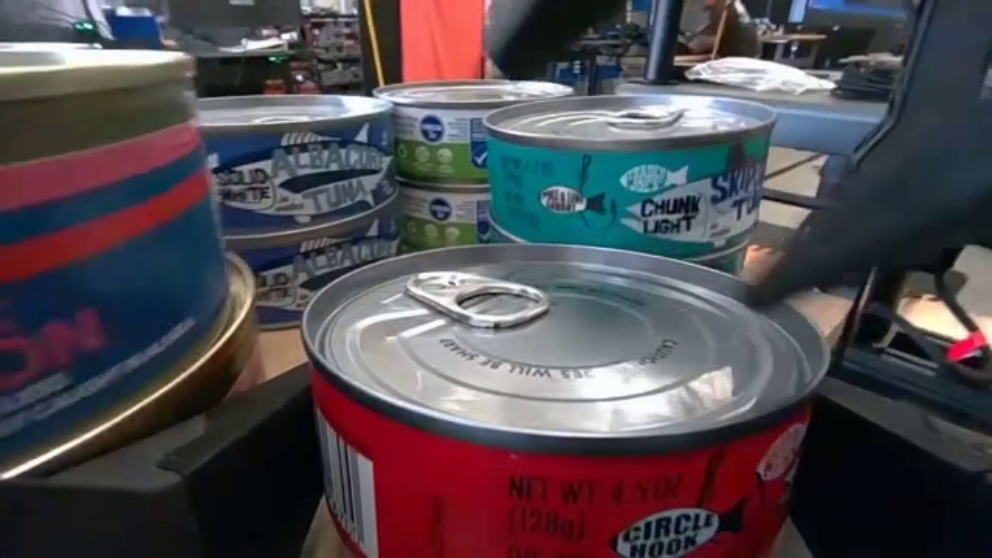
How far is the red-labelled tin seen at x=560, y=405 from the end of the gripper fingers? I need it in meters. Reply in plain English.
Straight-line range from the fingertips to the red-labelled tin seen at x=560, y=405: 0.044 m.
